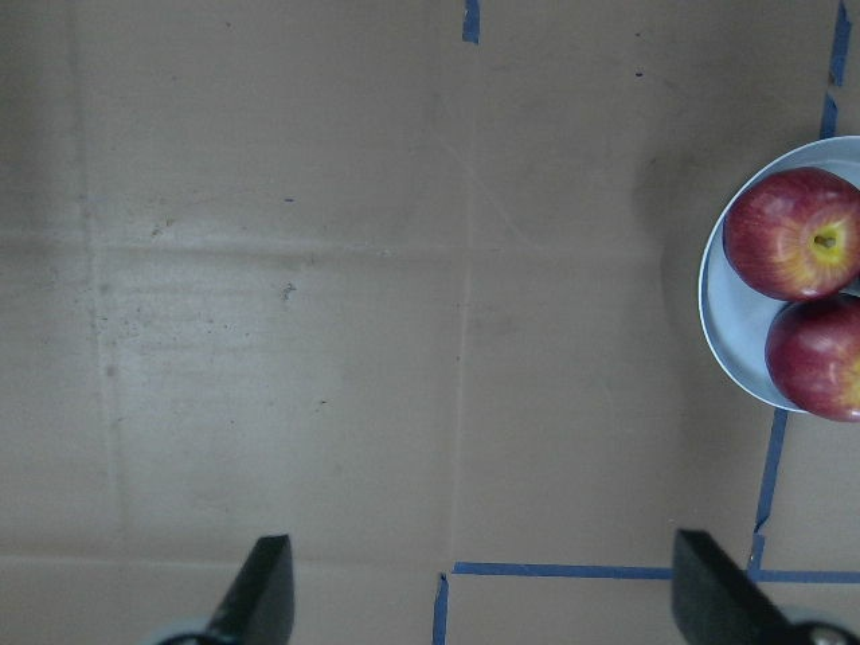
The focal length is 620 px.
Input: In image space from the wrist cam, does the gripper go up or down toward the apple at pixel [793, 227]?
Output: up
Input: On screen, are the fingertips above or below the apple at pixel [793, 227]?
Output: below
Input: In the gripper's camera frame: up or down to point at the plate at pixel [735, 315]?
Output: up
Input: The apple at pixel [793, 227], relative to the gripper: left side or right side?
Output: right
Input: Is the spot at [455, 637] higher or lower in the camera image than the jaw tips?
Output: lower
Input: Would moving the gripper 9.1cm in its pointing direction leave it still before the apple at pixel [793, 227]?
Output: yes
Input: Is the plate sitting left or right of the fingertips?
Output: right
